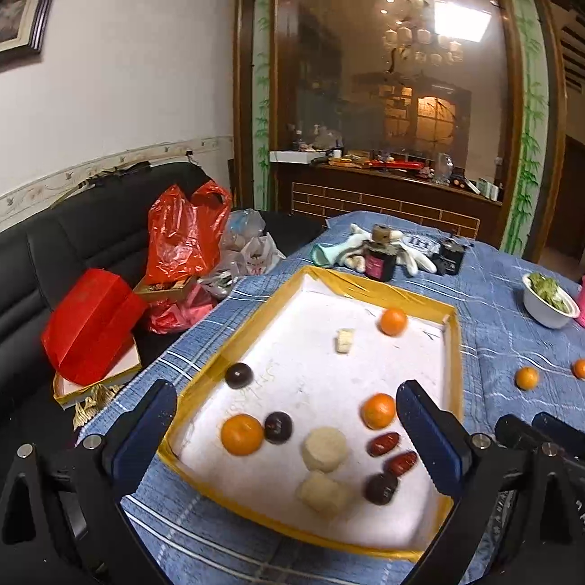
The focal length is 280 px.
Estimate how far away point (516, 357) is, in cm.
29.1
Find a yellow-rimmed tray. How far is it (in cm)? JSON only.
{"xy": [321, 386], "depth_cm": 27.6}
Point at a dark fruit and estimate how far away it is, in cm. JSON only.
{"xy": [279, 425], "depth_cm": 21.2}
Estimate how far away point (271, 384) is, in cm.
27.7
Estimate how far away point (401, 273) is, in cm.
47.7
